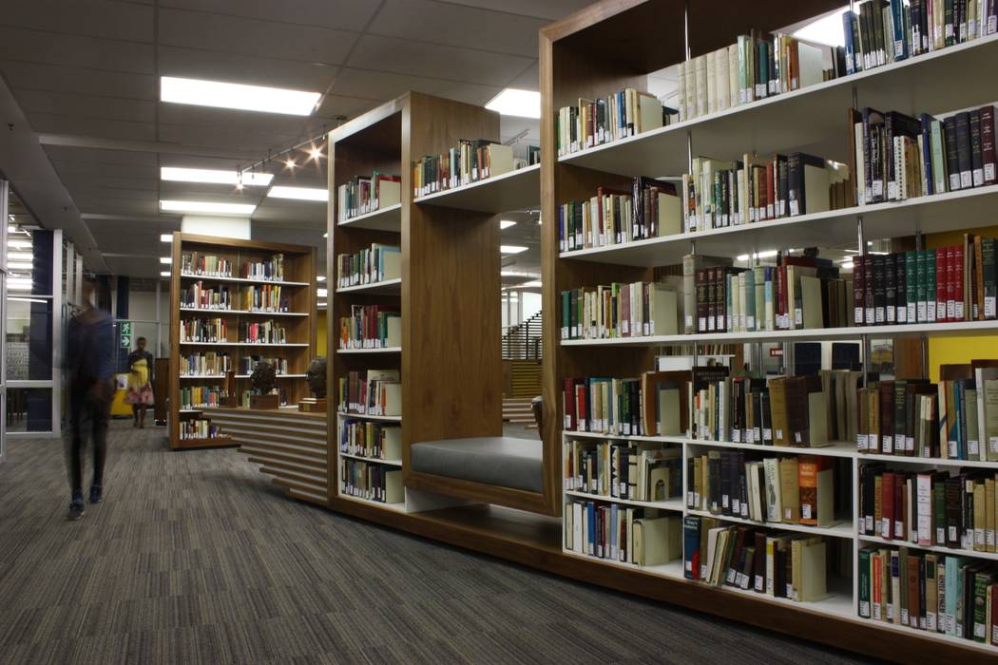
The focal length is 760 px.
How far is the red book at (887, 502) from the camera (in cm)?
268.2
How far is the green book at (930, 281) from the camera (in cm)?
261.9
